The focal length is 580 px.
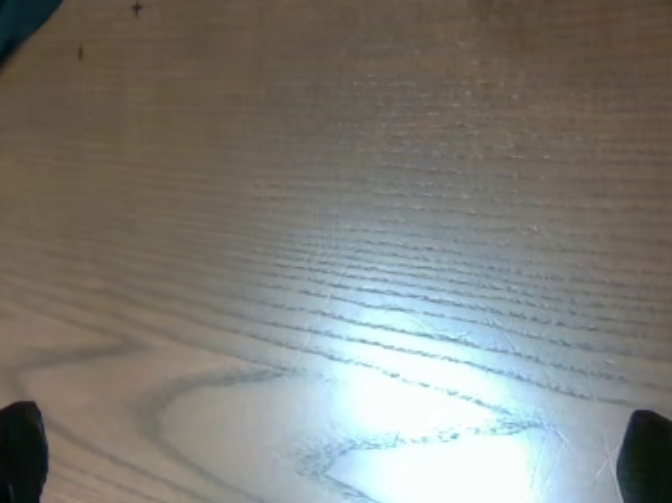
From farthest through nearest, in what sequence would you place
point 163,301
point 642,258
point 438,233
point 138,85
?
point 163,301 → point 138,85 → point 438,233 → point 642,258

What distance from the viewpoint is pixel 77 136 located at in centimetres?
28.3

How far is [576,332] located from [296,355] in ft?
0.391

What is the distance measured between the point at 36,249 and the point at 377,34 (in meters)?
0.213

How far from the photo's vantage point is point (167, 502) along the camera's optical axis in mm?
315

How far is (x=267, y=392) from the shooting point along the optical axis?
0.908 feet

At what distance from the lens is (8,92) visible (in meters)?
0.293

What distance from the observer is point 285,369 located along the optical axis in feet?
0.886

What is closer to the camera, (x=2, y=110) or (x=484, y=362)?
(x=484, y=362)

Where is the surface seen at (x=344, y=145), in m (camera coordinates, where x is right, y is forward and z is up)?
(0.004, 0.237, 0.043)

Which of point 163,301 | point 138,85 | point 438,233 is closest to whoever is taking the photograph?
point 438,233

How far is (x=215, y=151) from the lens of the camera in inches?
10.17

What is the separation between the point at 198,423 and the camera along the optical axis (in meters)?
0.295

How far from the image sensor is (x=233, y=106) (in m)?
0.251

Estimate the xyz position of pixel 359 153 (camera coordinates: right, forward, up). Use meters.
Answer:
(0.009, 0.236, 0.040)

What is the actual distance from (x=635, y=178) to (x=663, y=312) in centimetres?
5.0

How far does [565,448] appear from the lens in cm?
23.3

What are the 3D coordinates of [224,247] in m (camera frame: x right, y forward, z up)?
(-0.051, 0.268, 0.002)

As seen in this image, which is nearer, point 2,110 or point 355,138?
point 355,138

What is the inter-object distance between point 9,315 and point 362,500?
219 mm

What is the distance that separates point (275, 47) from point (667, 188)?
0.519 ft

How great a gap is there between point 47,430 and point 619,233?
1.040 ft

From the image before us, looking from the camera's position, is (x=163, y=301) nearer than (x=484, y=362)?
No
